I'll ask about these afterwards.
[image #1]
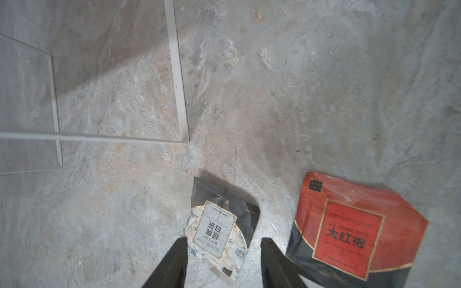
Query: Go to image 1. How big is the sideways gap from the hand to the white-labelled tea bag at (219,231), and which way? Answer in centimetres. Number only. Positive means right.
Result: -0.5
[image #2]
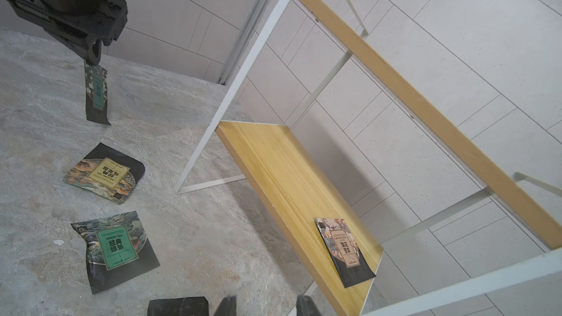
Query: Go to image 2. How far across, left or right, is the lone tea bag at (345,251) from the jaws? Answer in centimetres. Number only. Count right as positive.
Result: 10.8
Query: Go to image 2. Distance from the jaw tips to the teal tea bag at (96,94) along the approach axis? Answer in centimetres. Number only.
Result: 31.8
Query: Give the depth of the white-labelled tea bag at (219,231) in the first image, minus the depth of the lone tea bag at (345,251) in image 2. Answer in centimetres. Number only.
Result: -11.8
